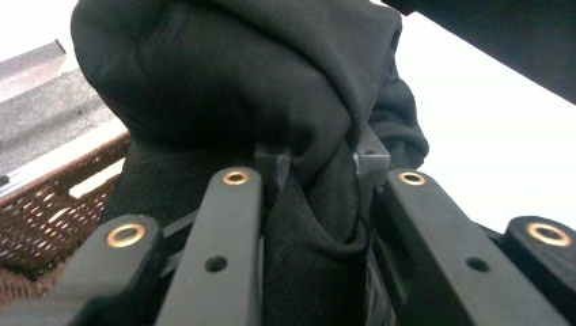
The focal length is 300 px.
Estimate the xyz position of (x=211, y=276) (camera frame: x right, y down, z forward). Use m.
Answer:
(-0.014, 0.020, 0.052)

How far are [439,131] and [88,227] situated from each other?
1.707 ft

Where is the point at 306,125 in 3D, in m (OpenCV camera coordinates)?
(0.006, -0.011, 0.090)

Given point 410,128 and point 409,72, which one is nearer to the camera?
point 410,128

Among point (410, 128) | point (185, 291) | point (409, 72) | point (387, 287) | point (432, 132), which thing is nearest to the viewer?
point (185, 291)

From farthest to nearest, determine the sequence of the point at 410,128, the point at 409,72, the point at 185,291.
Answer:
1. the point at 409,72
2. the point at 410,128
3. the point at 185,291

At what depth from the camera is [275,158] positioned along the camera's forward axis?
0.298ft

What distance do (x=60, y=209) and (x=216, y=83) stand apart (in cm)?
31.2

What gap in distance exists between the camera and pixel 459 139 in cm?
47.9

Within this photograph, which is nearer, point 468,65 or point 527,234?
point 527,234

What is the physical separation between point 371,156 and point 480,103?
1.803 feet

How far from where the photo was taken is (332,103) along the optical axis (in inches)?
3.65

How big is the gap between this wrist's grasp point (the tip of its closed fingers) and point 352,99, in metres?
0.026

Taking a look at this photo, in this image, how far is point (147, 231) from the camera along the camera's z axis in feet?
0.206

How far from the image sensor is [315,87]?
0.298ft

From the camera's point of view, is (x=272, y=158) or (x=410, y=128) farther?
(x=410, y=128)

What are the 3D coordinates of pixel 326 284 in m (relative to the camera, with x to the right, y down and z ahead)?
(0.010, 0.032, 0.077)

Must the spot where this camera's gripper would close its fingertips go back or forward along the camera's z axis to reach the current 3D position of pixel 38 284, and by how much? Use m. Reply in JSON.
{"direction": "forward", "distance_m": 0.212}

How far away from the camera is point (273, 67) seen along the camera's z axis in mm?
90

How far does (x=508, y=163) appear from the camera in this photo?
1.514 feet

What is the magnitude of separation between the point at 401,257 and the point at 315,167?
3.5 centimetres

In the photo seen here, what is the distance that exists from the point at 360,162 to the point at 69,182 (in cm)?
32.2

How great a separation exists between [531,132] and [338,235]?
583 mm

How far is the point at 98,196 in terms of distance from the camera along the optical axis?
33.3 centimetres

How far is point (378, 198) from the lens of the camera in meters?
0.083

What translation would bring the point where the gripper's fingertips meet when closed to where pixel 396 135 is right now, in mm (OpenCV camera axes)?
(40, -7, 15)

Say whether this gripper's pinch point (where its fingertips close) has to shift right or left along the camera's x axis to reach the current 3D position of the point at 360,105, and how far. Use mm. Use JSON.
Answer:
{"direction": "right", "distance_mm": 19}
